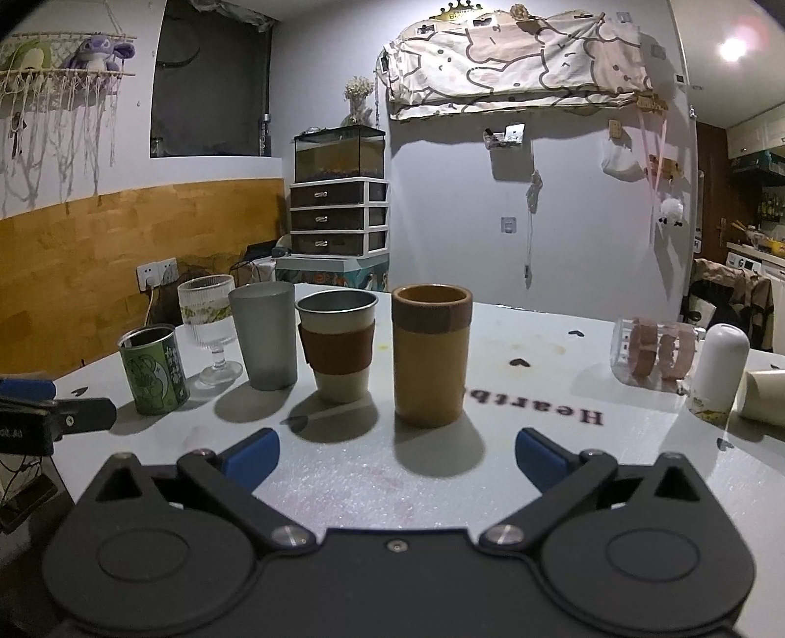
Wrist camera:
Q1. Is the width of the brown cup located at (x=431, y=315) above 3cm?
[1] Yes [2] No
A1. [1] Yes

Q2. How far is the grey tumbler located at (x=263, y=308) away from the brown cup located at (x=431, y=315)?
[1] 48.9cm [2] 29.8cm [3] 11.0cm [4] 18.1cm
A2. [4] 18.1cm

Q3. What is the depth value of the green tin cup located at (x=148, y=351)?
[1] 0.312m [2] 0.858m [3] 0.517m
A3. [1] 0.312m

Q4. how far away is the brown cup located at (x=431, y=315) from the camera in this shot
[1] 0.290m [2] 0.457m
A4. [1] 0.290m

